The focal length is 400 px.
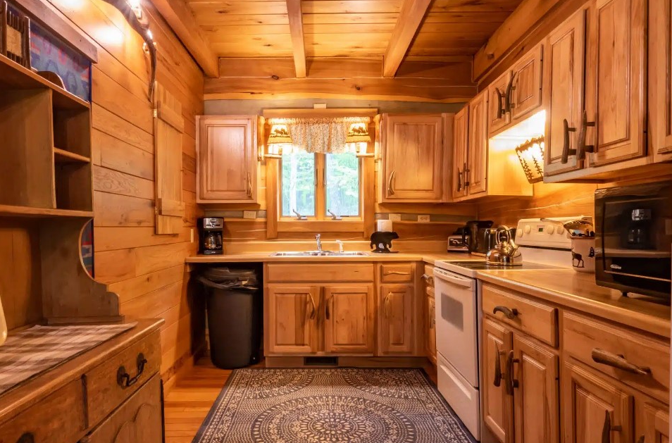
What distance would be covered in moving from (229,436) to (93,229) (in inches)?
49.8

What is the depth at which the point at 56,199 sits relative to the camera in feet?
4.01

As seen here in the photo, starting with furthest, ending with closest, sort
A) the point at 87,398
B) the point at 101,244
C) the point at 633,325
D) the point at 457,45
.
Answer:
the point at 457,45 > the point at 101,244 > the point at 633,325 > the point at 87,398

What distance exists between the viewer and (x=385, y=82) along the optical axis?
3.79 m

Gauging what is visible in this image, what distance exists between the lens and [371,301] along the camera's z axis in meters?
3.16

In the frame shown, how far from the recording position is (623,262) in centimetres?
136

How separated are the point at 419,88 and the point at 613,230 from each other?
2675 mm

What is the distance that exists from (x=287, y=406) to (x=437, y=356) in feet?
3.44

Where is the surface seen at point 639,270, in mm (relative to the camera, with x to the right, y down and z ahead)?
(916, 153, 1283)

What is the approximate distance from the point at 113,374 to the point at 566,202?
2523mm

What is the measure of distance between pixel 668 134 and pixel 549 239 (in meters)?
1.16

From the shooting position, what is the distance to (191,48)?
3.09 meters

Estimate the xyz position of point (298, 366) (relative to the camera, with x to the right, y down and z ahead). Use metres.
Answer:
(-0.31, 1.18, 3.16)

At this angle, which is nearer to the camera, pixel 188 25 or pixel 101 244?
pixel 101 244

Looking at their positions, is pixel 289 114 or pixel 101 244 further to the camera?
pixel 289 114

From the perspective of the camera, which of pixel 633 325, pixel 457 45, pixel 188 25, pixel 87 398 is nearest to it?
pixel 87 398

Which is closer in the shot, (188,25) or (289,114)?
(188,25)

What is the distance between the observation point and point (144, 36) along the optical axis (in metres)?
2.29

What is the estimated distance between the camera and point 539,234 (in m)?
2.61

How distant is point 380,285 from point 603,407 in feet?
6.52

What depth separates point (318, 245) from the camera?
11.8 feet

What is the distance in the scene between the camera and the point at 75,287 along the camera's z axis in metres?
1.26

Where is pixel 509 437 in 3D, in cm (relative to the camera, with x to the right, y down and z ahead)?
(77, 97, 179)
